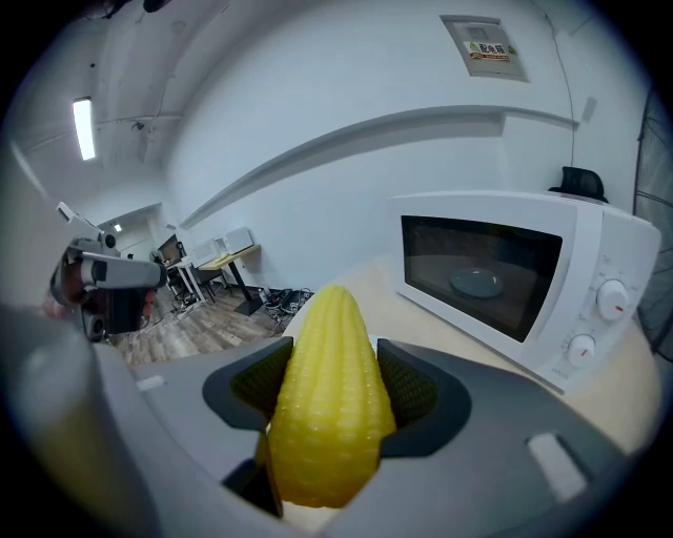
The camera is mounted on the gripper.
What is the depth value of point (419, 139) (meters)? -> 0.809 m
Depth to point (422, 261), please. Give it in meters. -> 0.300 m
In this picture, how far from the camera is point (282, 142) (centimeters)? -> 102.1 cm
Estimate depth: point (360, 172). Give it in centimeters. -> 106.5 cm
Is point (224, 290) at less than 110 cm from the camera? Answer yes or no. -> no
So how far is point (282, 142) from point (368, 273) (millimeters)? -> 1208 mm
